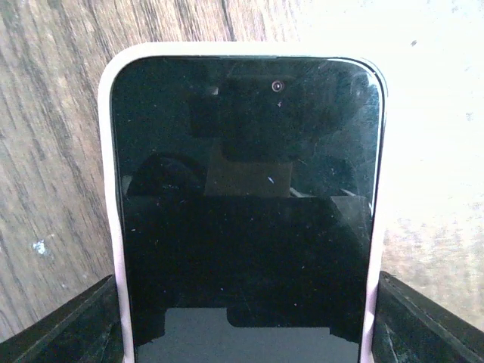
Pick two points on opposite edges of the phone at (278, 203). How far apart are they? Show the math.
True size ≈ 7.3 cm
Edge pixels: (107, 203), (375, 203)
Apparent size = 375 - 107 = 268 px
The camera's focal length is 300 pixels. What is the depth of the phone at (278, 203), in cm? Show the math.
Distance from the camera = focal length · true size / apparent size = 300 · 7.3 / 268 = 8.2 cm
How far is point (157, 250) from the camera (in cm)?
8.2
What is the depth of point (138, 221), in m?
0.081
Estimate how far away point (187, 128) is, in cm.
7.6
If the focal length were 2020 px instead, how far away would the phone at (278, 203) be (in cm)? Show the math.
Distance from the camera = focal length · true size / apparent size = 2020 · 7.3 / 268 = 55.0 cm
